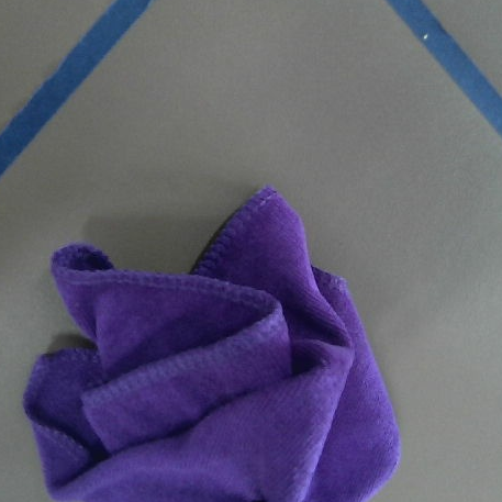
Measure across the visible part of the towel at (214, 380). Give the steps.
True size ≈ 13.5 cm
Opposite edges: (34, 433), (365, 336)
Apparent size = √((365 − 34)² + (433 − 336)²) = 345 px
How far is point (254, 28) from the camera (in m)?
0.193
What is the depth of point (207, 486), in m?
0.170
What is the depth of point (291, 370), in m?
0.170
